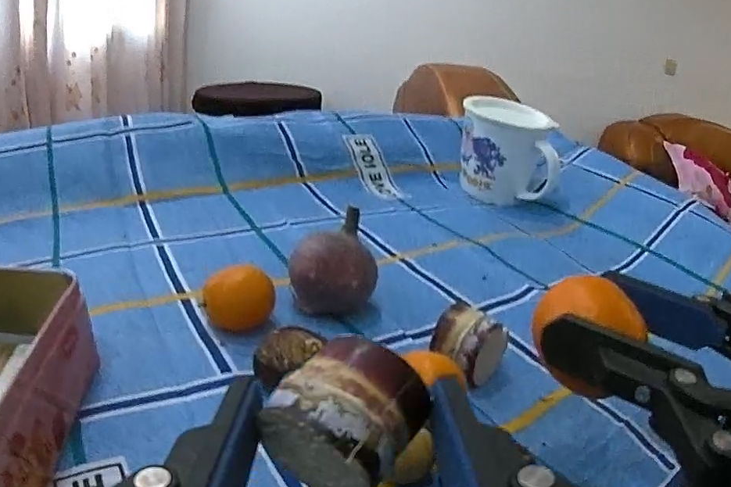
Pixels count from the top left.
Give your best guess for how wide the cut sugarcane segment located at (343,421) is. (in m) 0.032 metres
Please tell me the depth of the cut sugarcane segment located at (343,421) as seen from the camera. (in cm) 9.7 centimetres
